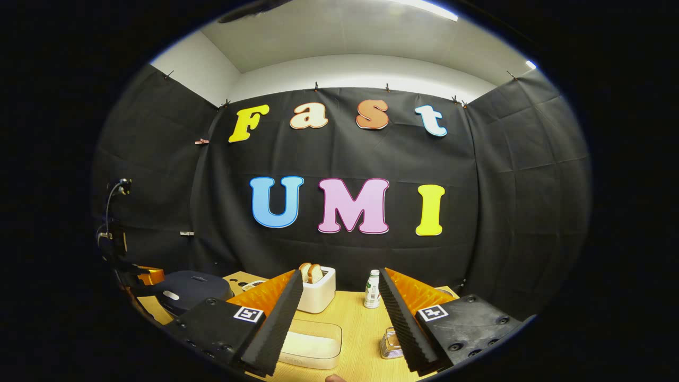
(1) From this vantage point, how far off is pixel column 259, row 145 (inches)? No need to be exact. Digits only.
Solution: 37
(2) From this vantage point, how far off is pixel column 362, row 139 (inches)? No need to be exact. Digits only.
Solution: 37
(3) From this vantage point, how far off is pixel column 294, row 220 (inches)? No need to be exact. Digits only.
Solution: 34
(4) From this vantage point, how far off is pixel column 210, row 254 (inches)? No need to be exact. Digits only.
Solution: 30
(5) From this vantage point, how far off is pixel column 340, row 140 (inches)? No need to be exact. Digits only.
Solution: 37
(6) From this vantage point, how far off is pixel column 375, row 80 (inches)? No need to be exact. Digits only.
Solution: 46
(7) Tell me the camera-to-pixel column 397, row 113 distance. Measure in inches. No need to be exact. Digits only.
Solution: 40
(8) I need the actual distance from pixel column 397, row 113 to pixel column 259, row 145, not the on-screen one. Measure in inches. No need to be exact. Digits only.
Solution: 37
